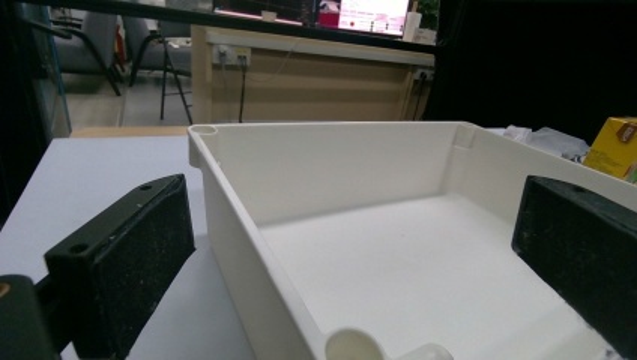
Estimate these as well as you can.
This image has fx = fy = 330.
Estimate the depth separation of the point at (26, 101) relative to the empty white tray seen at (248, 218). About 81.7cm
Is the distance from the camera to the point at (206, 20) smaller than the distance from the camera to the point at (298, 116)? Yes
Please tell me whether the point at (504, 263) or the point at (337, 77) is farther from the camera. The point at (337, 77)
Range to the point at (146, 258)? About 7.1cm
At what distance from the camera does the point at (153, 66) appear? About 239.6cm
